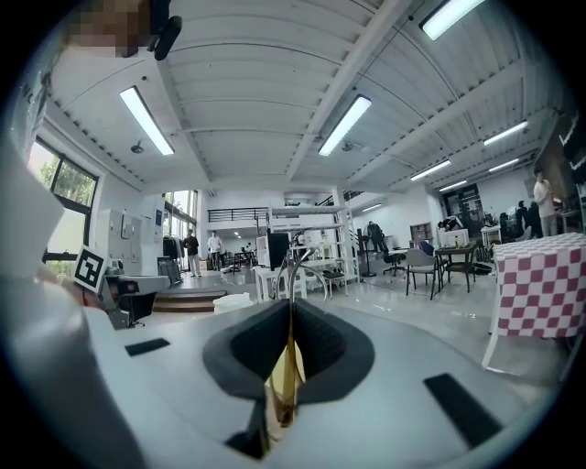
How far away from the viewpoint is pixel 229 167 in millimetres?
2720

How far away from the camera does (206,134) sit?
1.70m

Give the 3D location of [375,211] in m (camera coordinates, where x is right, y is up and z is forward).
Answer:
(2.888, 0.744, 4.329)

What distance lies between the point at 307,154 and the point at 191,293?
3.88 m

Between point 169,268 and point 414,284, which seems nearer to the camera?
point 414,284

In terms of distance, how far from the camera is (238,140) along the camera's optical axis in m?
2.02

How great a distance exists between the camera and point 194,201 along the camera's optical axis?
416.6 cm

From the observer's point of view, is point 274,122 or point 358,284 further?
point 358,284

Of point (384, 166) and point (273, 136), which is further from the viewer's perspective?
point (384, 166)

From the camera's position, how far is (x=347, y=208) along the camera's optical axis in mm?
3252

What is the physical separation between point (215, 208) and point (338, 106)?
4241mm

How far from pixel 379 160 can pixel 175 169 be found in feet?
15.00

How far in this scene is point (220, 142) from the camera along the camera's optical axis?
1.97 metres

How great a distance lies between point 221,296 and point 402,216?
544.3cm

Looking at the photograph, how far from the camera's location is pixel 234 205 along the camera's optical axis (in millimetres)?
4319

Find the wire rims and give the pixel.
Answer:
(290, 266)

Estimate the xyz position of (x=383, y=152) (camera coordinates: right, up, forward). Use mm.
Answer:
(1932, 1705, 2386)

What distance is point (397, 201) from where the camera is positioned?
12.793 ft
